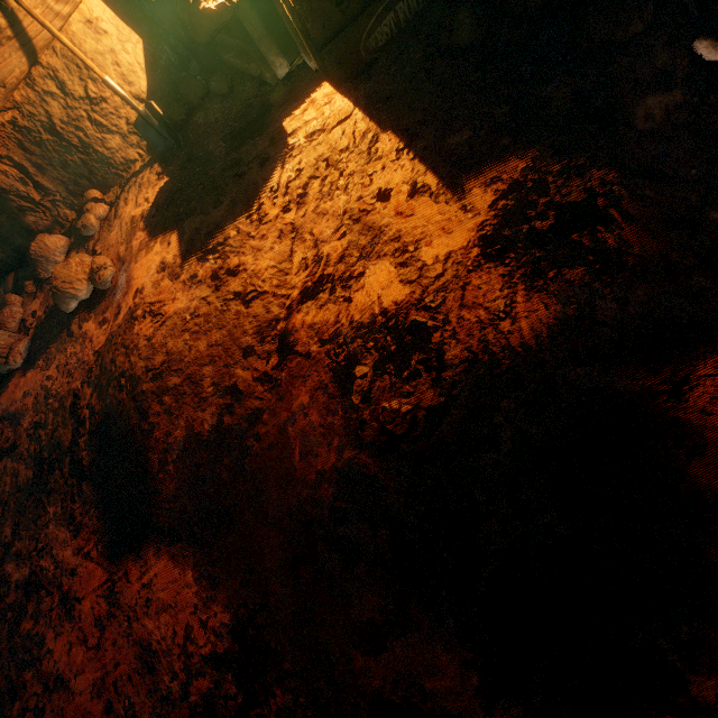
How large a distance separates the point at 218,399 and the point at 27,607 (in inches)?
73.4

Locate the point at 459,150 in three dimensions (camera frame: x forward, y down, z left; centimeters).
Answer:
(145, -84, -41)

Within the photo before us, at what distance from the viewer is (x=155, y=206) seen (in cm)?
256

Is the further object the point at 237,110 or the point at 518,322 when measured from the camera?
the point at 237,110

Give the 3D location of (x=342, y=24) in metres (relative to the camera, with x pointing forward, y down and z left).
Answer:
(1.82, -1.70, 0.08)

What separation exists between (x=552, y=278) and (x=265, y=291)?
4.38 feet

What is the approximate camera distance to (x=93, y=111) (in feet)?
8.73

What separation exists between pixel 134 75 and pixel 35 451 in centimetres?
281

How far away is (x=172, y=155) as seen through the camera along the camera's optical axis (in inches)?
107

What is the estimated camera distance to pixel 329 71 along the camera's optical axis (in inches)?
77.2

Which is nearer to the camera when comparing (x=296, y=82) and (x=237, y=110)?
(x=296, y=82)

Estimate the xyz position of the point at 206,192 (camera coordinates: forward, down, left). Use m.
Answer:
(2.19, -1.01, 0.93)

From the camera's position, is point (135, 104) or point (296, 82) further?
point (135, 104)

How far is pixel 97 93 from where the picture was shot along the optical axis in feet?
8.53

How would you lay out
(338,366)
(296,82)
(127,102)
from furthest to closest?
(127,102)
(296,82)
(338,366)

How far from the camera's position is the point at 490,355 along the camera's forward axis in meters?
1.19

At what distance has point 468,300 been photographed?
1250 mm

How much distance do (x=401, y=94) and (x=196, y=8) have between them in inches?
48.0

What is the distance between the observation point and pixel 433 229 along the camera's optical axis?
1437 mm

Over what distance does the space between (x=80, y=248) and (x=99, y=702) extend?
3.17 metres

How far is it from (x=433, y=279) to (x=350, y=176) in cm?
77

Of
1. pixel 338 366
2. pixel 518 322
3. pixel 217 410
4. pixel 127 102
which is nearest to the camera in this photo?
pixel 518 322

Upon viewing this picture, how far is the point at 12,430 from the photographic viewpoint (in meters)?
2.84
